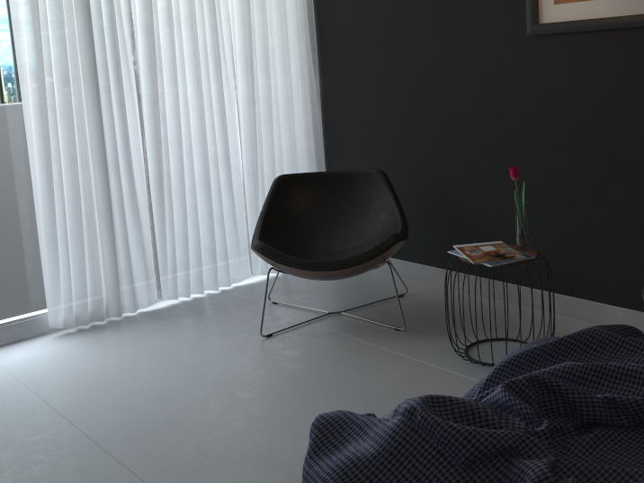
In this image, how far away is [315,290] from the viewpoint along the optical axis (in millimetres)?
4538

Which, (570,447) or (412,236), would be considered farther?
(412,236)

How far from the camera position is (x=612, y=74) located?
336cm

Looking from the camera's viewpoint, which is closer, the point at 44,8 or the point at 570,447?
the point at 570,447

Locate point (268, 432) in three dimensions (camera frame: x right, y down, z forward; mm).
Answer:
(-189, 670, 2890)

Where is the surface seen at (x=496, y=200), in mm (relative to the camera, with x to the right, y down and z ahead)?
(887, -210, 4015)

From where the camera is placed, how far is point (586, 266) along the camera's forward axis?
12.1 feet

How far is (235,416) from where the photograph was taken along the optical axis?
3.03 metres

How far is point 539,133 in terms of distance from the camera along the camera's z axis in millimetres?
3726

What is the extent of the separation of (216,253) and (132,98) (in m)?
1.01

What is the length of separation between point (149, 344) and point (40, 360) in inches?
19.7

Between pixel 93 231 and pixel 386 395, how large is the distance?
1.87 m

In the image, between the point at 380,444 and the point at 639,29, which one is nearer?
the point at 380,444

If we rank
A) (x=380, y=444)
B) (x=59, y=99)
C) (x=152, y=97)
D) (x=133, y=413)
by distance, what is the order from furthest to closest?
(x=152, y=97), (x=59, y=99), (x=133, y=413), (x=380, y=444)

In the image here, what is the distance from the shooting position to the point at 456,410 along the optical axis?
1.48 metres

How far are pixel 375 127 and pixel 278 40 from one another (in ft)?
2.62

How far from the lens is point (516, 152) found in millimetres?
3854

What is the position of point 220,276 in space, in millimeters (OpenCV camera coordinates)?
(-592, 202, 4697)

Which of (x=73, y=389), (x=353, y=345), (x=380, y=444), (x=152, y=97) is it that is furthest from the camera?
(x=152, y=97)

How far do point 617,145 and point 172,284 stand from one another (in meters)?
2.46

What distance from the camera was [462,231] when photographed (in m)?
4.24

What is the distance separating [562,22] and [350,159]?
1.72 m

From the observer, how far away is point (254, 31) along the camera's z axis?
4.57 meters
